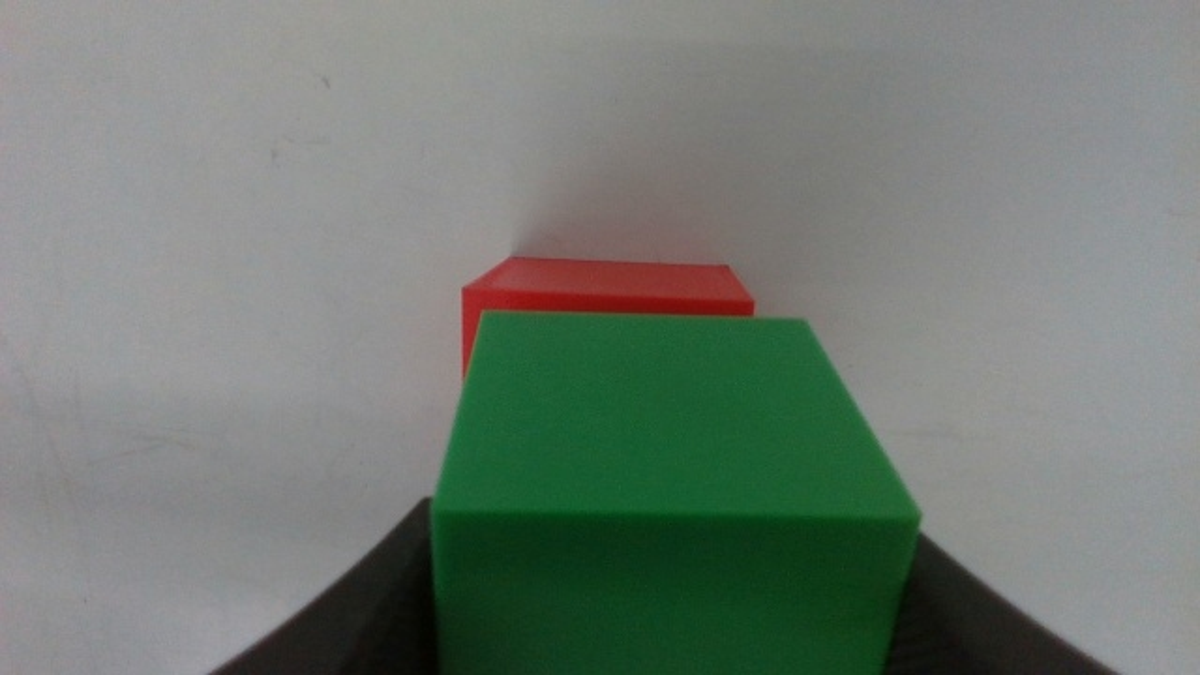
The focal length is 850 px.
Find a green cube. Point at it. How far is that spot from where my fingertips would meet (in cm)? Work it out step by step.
Where the fingertips would meet: pixel (646, 562), depth ≈ 11.9 cm
Green cube: pixel (677, 516), depth ≈ 9.0 cm
Ahead = object depth - fingertip depth = 9.0 - 11.9 = -2.9 cm
Right of the fingertips ≈ 0.2 cm
Down from the fingertips ≈ -1.2 cm
Distance = √(ahead² + right² + down²) = √((-2.9)² + 0.2² + (-1.2)²) = 3.1 cm
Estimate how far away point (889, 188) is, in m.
0.19
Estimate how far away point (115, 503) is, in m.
0.22
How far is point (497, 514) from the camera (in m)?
0.09
